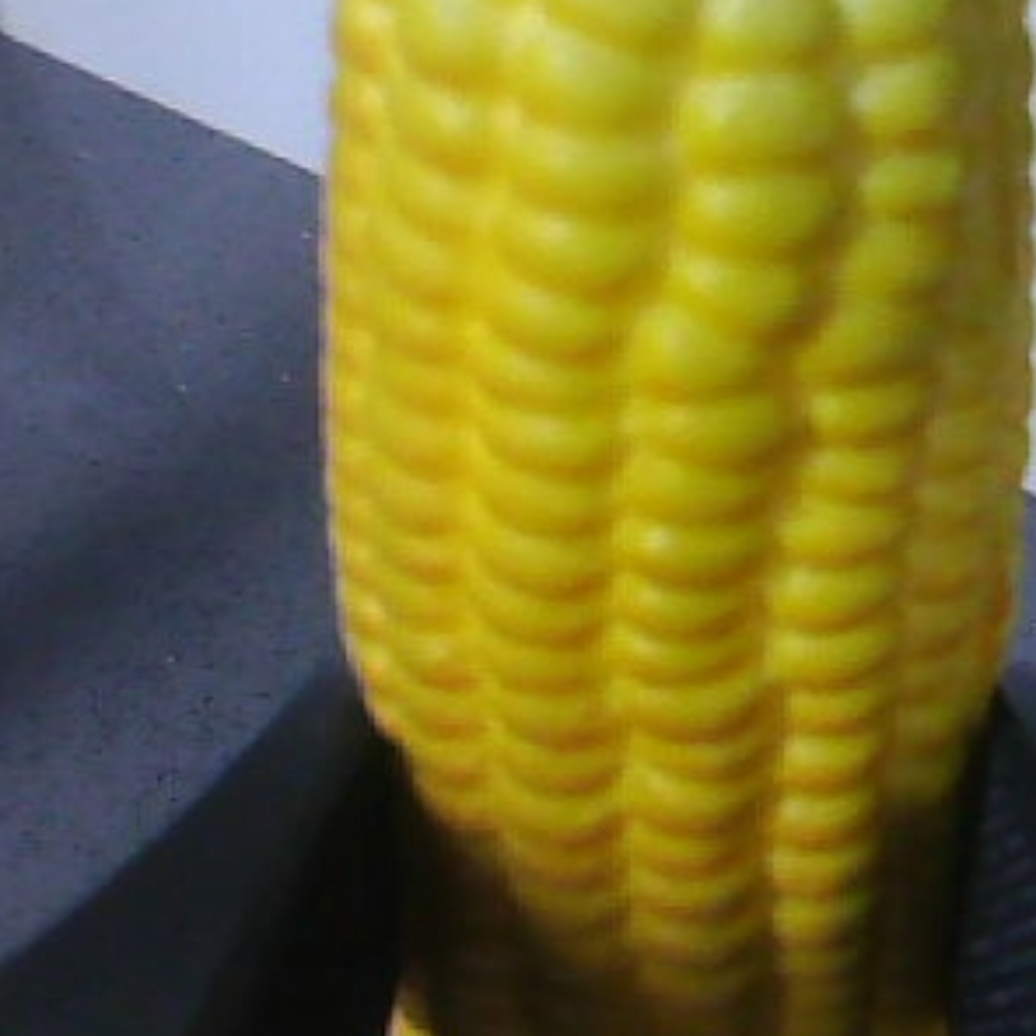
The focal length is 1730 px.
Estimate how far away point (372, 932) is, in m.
0.098
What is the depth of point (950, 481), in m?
0.088
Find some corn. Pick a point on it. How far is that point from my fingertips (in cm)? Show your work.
Where the fingertips would meet: pixel (690, 785), depth: about 12.0 cm
Corn: pixel (677, 243), depth: about 7.8 cm
Forward = object depth - fingertip depth = 7.8 - 12.0 = -4.2 cm
Right of the fingertips: about -0.1 cm
Down from the fingertips: about -3.5 cm
Distance = sqrt(forward^2 + right^2 + down^2) = sqrt((-4.2)^2 + (-0.1)^2 + (-3.5)^2) = 5.5 cm
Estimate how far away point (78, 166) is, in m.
0.858
